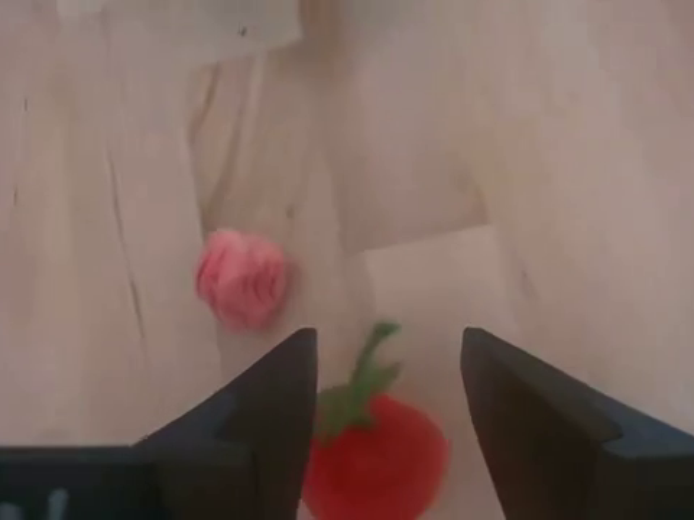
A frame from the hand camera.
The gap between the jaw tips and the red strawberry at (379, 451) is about 1.4 in.
